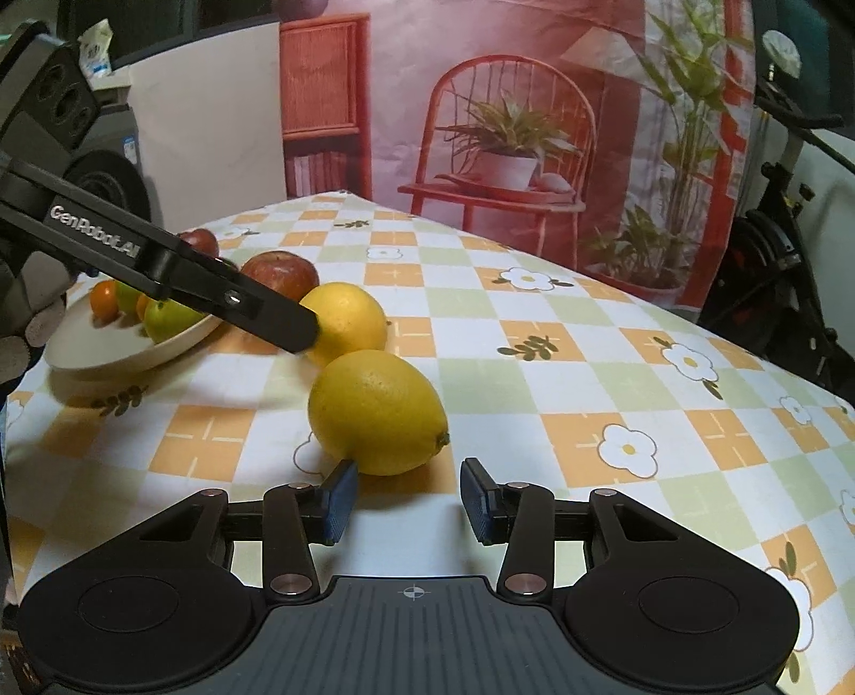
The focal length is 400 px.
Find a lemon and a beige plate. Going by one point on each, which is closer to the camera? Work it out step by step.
Lemon: pixel (375, 411), depth ≈ 12.6 cm
Beige plate: pixel (84, 348), depth ≈ 25.9 cm
Comparison: 12.6 < 25.9
Answer: lemon
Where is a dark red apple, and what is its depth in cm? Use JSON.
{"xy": [203, 235], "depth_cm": 30.7}
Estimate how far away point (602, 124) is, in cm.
72.3
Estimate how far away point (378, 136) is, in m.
0.78
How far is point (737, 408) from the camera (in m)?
0.23
